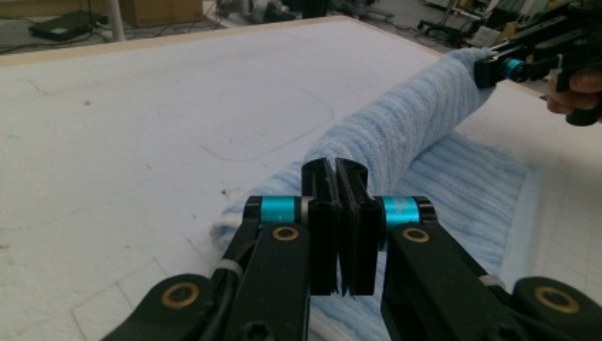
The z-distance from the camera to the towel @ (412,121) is 207 millimetres.
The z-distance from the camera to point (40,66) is 289 millimetres.
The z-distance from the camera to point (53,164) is 201 millimetres.
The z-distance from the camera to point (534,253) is 216 millimetres.
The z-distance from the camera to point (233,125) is 270 millimetres.
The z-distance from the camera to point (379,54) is 491 millimetres.
